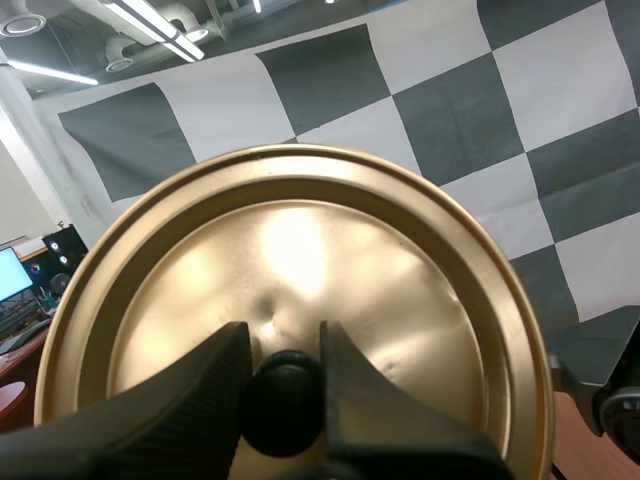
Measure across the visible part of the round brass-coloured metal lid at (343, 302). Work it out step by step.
Physical span ≈ 17.0 cm
Edges: (77, 271), (536, 326)
Apparent span = sqrt((536 - 77)^2 + (326 - 271)^2) = 462 px
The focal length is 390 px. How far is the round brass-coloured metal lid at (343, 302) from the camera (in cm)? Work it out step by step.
Distance = focal length * physical span / apparent span = 390 * 17.0 / 462 = 14.4 cm
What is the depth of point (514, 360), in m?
0.138
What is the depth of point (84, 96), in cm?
56.9
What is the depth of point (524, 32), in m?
0.556
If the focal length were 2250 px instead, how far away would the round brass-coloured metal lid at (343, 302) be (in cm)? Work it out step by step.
Distance = focal length * physical span / apparent span = 2250 * 17.0 / 462 = 82.8 cm
